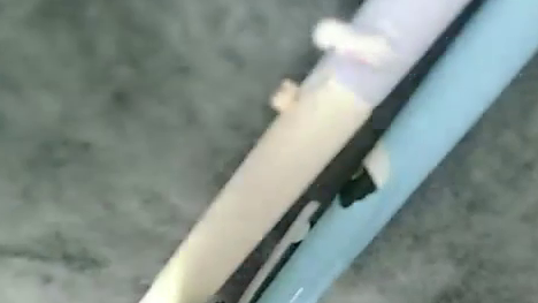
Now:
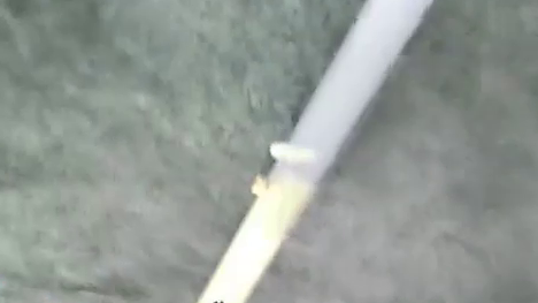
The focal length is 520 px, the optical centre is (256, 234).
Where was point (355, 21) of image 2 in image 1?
out of view
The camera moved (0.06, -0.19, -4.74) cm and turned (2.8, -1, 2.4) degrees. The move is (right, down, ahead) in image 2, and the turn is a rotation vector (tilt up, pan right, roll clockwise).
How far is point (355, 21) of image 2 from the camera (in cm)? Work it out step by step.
Match in image 1: out of view, so can't triangulate
Depth ≈ 12.5 cm
